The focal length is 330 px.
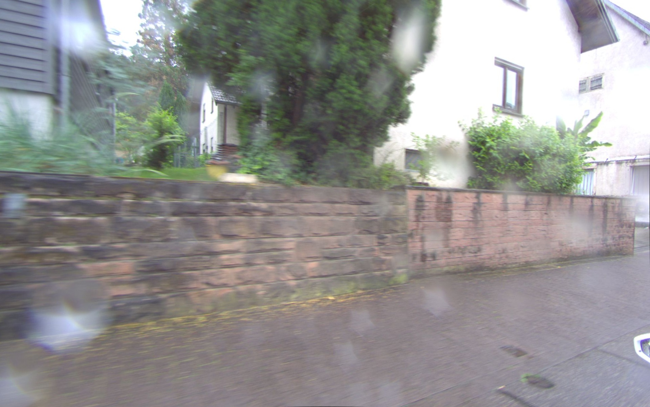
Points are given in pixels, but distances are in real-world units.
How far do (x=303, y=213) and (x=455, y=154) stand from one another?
4.98 metres

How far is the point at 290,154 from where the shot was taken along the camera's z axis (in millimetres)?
4840

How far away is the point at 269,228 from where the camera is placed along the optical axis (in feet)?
13.9

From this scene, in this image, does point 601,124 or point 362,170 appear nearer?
point 362,170

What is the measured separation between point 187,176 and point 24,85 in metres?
2.28

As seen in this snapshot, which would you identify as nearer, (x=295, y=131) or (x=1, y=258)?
(x=1, y=258)

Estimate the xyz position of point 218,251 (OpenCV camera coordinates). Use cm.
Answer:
(-127, 51, 387)

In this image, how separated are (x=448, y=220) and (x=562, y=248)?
4036 mm

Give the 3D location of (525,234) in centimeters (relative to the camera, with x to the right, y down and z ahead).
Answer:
(428, 60, 718)

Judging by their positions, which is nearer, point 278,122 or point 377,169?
point 278,122

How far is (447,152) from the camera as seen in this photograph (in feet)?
22.0

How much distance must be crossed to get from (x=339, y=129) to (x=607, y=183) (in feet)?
67.4

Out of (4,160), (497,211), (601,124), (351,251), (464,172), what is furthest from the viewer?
(601,124)

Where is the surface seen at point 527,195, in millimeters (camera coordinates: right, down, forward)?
(4303, -225, 7179)

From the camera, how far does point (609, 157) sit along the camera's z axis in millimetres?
18315

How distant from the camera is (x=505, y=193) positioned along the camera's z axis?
22.4 feet

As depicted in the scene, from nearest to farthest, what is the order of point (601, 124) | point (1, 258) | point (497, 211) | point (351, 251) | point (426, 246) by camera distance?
point (1, 258) < point (351, 251) < point (426, 246) < point (497, 211) < point (601, 124)

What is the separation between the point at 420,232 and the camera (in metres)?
5.67

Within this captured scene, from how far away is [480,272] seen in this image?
6277 millimetres

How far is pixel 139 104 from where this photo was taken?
4374 millimetres

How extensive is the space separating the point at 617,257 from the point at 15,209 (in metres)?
11.8

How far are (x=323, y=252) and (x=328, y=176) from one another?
1159mm

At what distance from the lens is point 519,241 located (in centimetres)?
711
